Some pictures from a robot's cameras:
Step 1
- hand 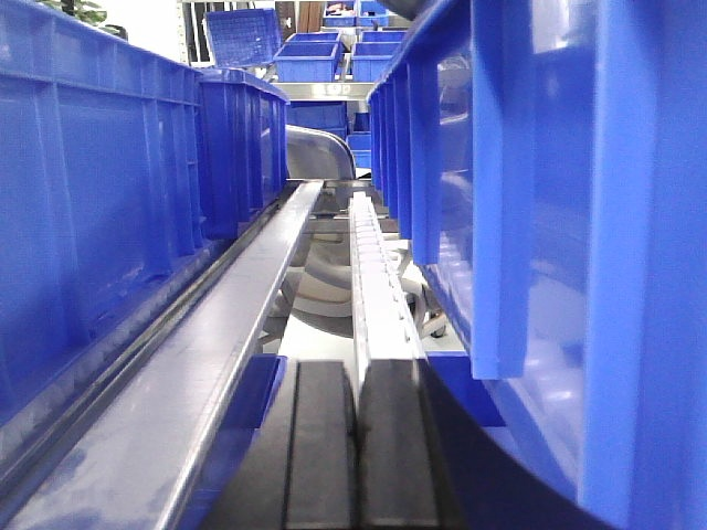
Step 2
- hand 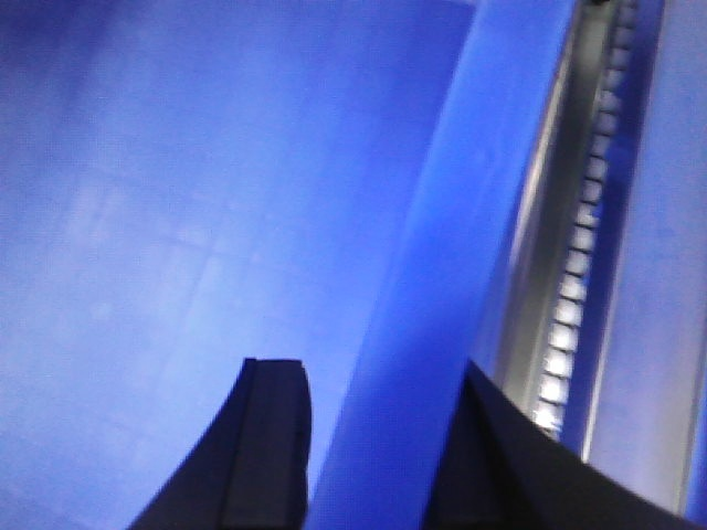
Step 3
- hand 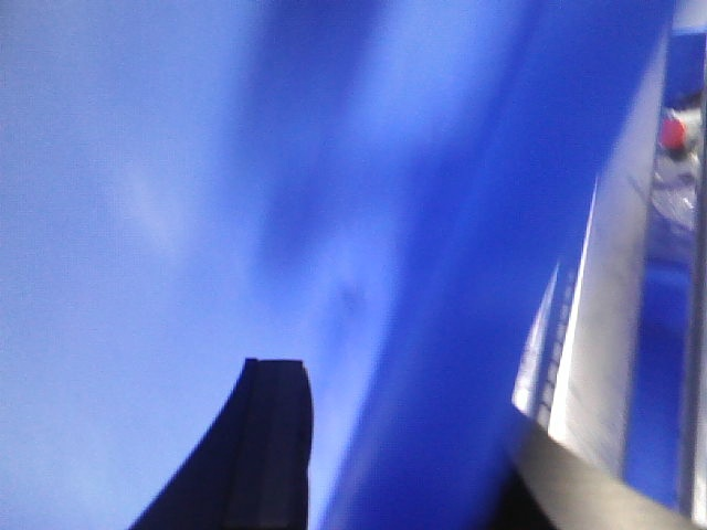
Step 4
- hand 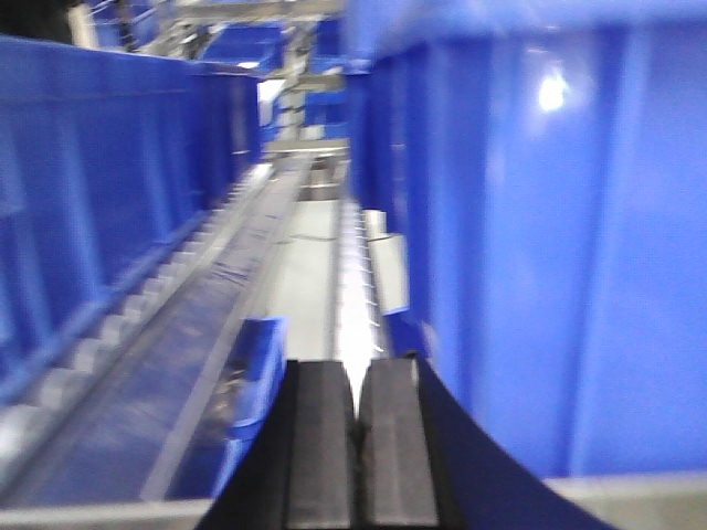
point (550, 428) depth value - 20.3 cm.
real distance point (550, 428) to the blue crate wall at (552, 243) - 7.3 cm.
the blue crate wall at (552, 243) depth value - 17.8 cm.
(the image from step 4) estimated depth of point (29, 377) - 28.6 cm.
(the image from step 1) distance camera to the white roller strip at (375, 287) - 43.1 cm.
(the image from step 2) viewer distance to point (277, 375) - 10.3 cm.
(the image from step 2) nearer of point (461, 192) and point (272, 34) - Point (461, 192).
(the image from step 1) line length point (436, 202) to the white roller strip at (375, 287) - 11.2 cm.
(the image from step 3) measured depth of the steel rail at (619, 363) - 27.0 cm.
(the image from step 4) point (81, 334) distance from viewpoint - 33.0 cm.
